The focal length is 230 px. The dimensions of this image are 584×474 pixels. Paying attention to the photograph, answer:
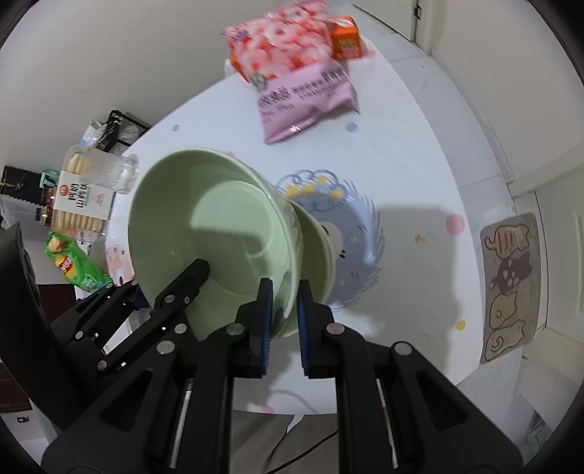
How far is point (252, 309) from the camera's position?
0.308 feet

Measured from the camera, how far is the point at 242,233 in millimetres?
154

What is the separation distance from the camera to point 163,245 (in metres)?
0.149

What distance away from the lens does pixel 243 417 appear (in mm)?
239

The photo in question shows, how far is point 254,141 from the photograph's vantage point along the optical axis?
282 millimetres

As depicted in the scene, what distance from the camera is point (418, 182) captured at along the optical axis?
0.684ft

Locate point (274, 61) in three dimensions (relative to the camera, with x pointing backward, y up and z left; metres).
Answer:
(-0.189, 0.178, 0.009)

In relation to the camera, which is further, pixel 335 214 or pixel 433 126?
pixel 433 126

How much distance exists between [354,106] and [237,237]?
7.88 inches

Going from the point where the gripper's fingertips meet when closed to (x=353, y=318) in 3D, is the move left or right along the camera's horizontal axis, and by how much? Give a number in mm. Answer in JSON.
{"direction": "right", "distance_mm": 75}

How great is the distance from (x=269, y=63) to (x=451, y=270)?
29.4cm

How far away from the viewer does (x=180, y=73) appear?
0.737m

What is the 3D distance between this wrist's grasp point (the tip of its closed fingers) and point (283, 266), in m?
0.019

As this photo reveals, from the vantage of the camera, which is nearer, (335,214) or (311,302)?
(311,302)

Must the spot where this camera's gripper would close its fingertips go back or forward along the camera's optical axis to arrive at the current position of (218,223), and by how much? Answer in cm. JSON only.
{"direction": "forward", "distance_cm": 2.9}

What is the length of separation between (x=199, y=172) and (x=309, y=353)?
0.118m

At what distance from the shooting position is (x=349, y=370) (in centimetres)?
5.5

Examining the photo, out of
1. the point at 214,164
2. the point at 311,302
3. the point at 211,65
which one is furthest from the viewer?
the point at 211,65

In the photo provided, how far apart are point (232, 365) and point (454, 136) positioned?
1.171m

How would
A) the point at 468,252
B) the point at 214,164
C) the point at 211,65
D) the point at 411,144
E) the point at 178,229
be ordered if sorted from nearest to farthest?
1. the point at 214,164
2. the point at 178,229
3. the point at 468,252
4. the point at 411,144
5. the point at 211,65

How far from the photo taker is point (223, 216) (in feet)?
0.510

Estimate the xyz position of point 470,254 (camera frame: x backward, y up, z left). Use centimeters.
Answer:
(-18.1, -2.8, -20.5)

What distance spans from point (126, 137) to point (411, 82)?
1.430 meters

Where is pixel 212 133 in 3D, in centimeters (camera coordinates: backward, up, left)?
(-31.1, 14.7, 10.8)

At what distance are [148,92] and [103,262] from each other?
81.9 centimetres

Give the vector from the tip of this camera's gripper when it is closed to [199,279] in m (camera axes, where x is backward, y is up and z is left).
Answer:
(-0.017, 0.002, 0.059)
